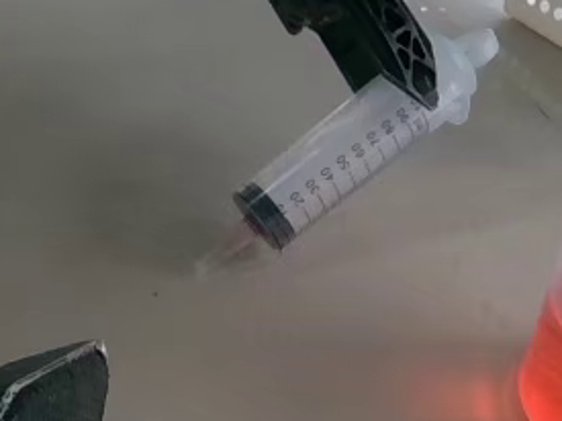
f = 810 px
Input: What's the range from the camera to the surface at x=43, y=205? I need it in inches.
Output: 14.9
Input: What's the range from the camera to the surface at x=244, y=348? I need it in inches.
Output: 12.3
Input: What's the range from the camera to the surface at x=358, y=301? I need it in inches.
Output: 13.1
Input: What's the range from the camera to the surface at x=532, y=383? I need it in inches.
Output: 11.6
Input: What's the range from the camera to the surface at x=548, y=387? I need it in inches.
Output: 11.2
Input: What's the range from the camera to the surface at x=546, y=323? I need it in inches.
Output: 11.3
